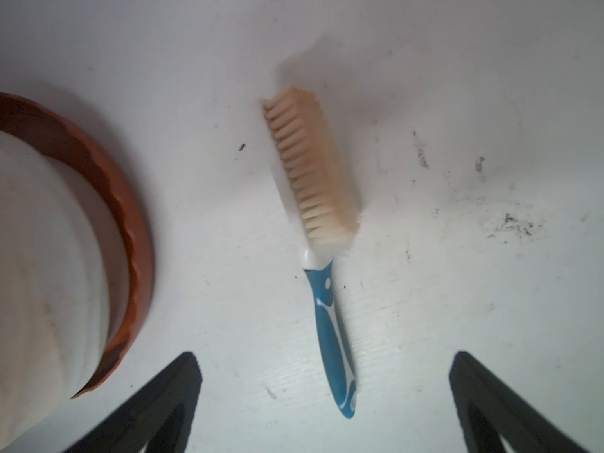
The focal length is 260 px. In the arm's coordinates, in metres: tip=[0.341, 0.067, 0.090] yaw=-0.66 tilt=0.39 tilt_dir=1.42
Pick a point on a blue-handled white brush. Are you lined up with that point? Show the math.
Blue-handled white brush: at (311, 176)
Going straight down, the gripper lands at: (349, 282)
Offset right in the picture ≈ -0.018 m
Offset up in the picture ≈ 0.064 m
Picture right, in the arm's axes = (cos(yaw), sin(yaw)) = (cos(-0.66), sin(-0.66)) = (0.790, -0.613)
Picture up, in the arm's axes = (-sin(yaw), cos(yaw)) = (0.613, 0.790)
Move = offset right · picture right + offset up · picture up = -0.018 · (0.790, -0.613) + 0.064 · (0.613, 0.790) = (0.025, 0.062) m
New position = tip + move = (0.341, 0.067) + (0.025, 0.062) = (0.366, 0.129) m
Length of the move = √(0.025² + 0.062²) = 0.067 m
Lined up (within 0.02 m)? 0.067 ≥ 0.02, so no
